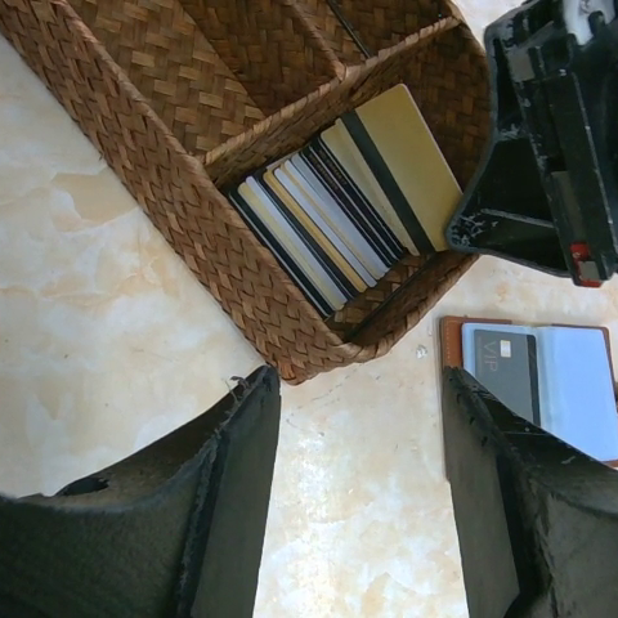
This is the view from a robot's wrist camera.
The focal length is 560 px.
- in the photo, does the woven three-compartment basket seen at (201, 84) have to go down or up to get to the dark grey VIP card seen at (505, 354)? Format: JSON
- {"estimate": "down"}
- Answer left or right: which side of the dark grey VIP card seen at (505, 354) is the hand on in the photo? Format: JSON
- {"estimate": "left"}
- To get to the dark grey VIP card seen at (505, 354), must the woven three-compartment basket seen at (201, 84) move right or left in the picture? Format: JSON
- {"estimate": "right"}
